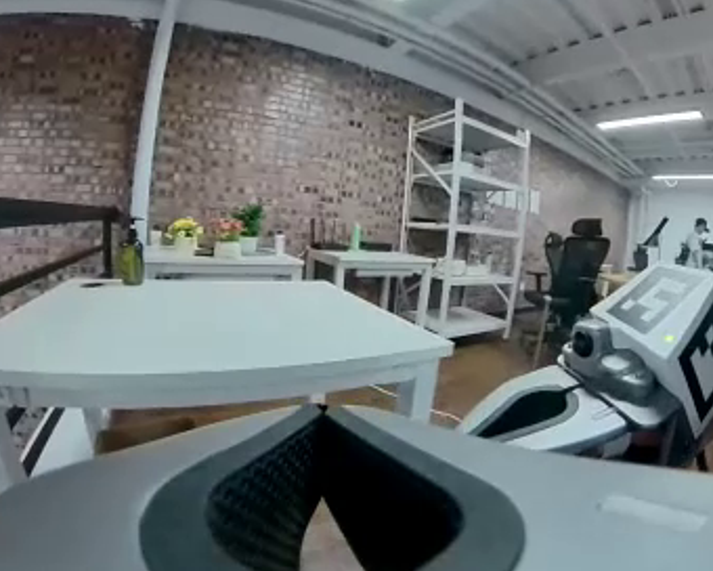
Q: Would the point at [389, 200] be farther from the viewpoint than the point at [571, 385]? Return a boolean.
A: true
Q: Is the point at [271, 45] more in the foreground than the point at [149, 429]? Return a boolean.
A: false
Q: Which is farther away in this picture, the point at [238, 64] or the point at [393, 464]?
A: the point at [238, 64]
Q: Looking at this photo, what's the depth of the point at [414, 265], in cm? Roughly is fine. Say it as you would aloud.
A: two hundred eleven centimetres
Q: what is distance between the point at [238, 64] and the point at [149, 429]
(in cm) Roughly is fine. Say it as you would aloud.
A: two hundred thirty-eight centimetres
